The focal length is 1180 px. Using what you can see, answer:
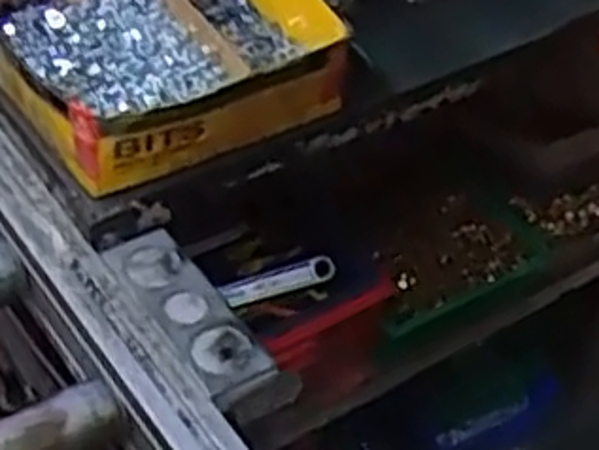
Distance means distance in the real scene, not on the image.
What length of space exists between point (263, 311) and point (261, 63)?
0.313 metres

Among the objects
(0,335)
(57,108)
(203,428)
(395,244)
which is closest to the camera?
(203,428)

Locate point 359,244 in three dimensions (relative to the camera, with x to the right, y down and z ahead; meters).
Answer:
(0.067, 0.022, 1.317)

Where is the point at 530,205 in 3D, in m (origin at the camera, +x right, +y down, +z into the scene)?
(0.274, -0.024, 1.410)

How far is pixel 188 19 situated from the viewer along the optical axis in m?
0.952

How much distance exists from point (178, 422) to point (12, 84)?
0.326 meters

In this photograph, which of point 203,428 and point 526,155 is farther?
point 526,155

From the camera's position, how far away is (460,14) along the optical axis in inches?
41.46

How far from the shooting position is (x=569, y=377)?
5.263ft

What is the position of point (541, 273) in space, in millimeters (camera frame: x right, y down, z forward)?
(280, 55, 1373)

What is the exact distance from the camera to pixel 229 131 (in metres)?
0.887

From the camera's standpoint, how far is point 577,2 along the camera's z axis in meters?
1.091

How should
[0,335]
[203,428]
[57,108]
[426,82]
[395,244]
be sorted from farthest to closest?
[395,244] → [0,335] → [426,82] → [57,108] → [203,428]

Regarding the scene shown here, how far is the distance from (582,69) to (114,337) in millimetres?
778

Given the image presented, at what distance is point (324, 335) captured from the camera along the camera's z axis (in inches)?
47.53

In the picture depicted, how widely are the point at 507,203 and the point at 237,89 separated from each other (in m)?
0.625

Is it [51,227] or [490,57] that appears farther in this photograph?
[490,57]

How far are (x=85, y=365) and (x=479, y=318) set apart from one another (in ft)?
1.998

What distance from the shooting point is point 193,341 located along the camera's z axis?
0.799 metres

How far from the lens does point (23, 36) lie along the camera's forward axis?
890 mm

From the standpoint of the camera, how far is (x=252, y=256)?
123.0cm

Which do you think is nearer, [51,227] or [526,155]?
[51,227]

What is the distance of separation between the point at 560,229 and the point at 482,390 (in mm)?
276
